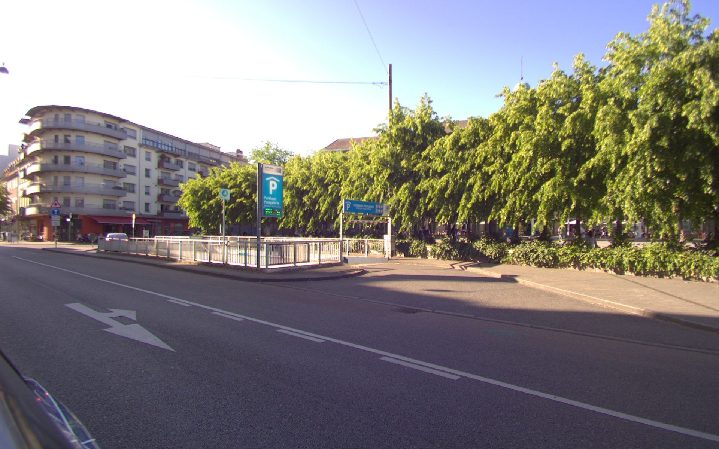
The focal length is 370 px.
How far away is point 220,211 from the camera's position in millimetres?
34242

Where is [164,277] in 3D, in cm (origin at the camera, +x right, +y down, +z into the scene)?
(-674, 185, 1326)

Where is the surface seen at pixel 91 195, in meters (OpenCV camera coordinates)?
(-37.23, -3.79, 52.98)

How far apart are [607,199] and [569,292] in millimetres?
4554

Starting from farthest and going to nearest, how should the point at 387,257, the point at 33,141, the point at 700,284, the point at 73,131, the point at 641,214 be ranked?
the point at 33,141, the point at 73,131, the point at 387,257, the point at 641,214, the point at 700,284

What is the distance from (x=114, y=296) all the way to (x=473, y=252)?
44.7 ft

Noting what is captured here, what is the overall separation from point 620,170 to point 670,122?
1.88m

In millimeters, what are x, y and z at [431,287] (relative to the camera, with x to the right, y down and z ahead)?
(2218, 1781, 10623)

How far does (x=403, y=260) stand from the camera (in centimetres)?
1963

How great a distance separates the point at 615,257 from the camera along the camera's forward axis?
12.3 metres

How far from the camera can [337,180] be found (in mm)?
26405

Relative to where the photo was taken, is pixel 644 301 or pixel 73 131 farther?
pixel 73 131

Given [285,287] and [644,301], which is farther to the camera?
[285,287]

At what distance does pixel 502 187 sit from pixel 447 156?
271 centimetres

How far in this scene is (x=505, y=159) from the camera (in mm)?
15072

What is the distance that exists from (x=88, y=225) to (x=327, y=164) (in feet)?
144

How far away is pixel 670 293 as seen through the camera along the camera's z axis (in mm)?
8892

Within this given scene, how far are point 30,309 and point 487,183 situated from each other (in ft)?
50.0

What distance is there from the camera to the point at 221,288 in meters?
10.5

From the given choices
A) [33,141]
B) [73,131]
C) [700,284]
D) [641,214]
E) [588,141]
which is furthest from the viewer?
[33,141]

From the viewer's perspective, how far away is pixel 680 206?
10431 millimetres

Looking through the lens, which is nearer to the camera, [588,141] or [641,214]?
[641,214]

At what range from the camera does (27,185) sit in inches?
2413
